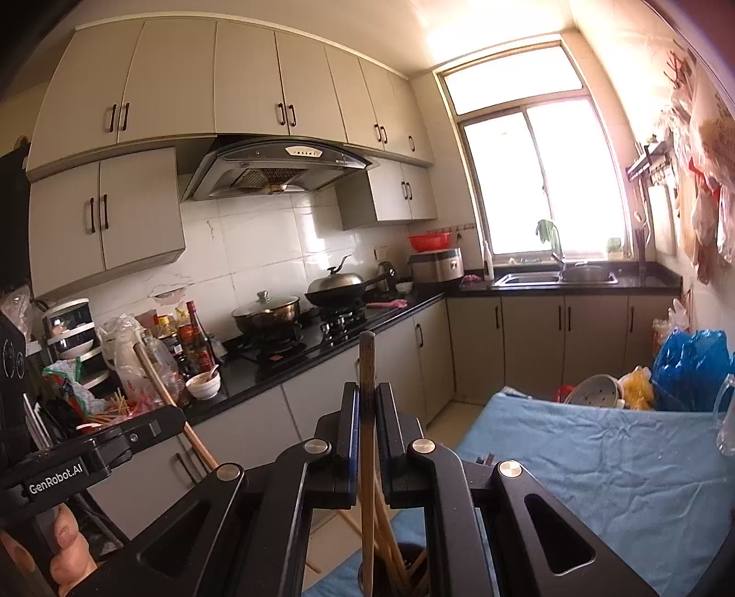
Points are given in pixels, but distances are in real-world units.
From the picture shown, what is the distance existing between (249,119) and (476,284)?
1.540m

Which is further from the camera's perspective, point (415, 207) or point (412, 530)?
point (415, 207)

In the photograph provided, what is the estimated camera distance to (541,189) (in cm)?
156.4

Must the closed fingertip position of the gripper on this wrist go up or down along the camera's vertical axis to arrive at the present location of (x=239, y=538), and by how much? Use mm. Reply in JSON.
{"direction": "down", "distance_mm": 20}

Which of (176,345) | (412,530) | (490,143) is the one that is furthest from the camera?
(490,143)

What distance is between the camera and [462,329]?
166.0cm

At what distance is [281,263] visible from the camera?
1.492 metres

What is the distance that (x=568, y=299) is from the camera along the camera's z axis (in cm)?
115.1

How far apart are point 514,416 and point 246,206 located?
57.80 inches

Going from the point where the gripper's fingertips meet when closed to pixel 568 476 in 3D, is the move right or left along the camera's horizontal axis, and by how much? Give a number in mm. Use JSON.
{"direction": "right", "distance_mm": 338}

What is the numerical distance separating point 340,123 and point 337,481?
1616 mm

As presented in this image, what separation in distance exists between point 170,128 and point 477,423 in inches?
52.06

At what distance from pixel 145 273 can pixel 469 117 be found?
7.820 ft

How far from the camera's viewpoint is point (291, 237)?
153.7cm

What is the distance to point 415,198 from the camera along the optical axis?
6.205ft

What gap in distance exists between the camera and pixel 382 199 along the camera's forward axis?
5.350ft

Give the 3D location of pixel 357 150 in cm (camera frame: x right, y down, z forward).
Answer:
(-2.8, -95.4, 142.3)

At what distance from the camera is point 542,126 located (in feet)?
4.433

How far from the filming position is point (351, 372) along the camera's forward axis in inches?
44.37

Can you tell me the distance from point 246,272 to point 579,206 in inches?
84.27

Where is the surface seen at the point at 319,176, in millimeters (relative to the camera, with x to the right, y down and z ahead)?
(-223, -735, 1333)

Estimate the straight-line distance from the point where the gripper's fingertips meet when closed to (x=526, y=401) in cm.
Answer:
58.6

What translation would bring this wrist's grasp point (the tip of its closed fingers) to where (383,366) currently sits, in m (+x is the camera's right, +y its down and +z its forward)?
(0.093, 0.189, 1.142)

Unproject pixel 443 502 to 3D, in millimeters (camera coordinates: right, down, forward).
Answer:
(19, 43, 53)

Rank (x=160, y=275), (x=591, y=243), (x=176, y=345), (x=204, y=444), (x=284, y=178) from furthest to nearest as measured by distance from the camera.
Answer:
(x=591, y=243)
(x=284, y=178)
(x=160, y=275)
(x=176, y=345)
(x=204, y=444)

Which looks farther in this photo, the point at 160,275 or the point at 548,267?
the point at 548,267

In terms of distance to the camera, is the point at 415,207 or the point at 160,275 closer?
the point at 160,275
